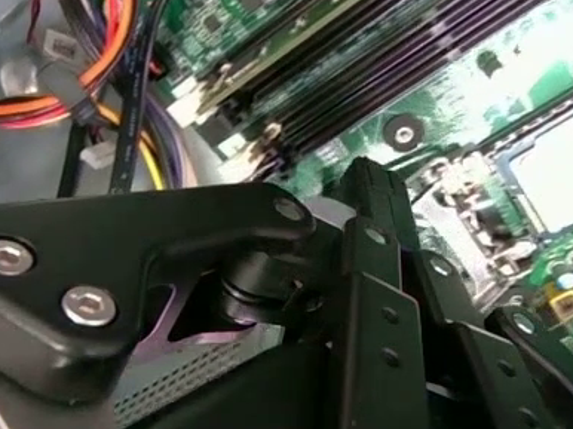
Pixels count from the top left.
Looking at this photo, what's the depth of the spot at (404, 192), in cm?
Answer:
15.4 centimetres
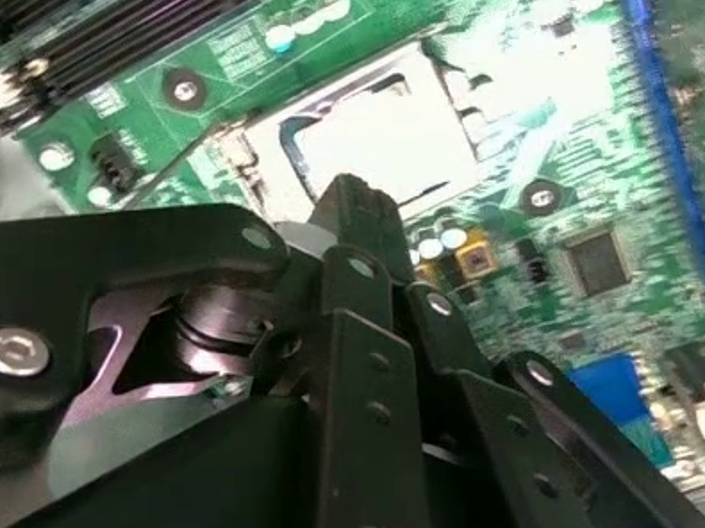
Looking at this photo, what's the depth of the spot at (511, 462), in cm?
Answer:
8.8 centimetres
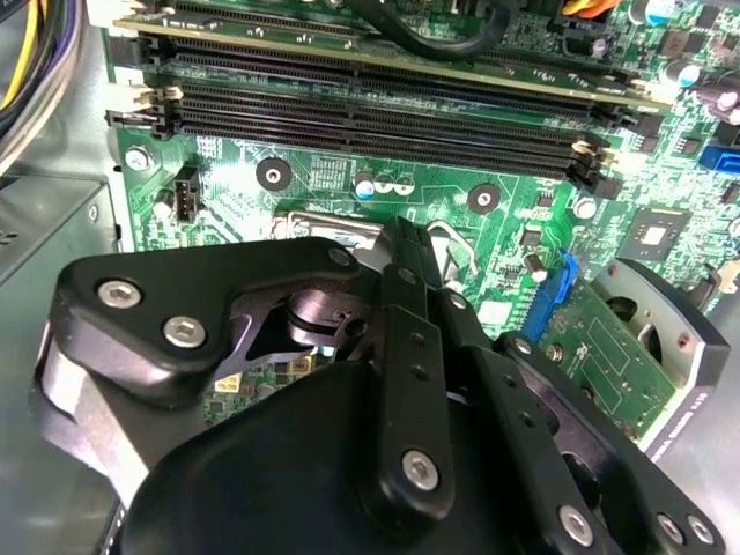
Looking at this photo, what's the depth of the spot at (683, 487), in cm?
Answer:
21.6 centimetres
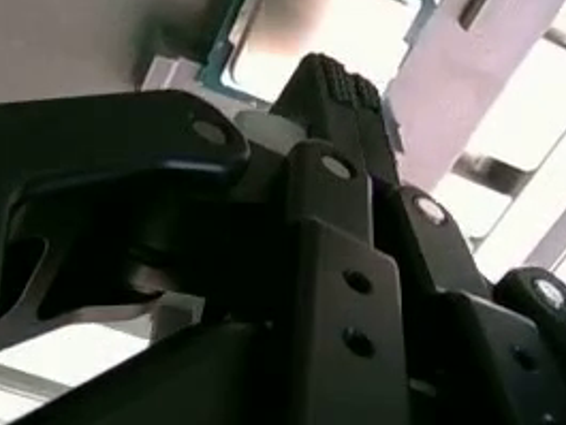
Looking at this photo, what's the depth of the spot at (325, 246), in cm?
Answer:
9.7 centimetres
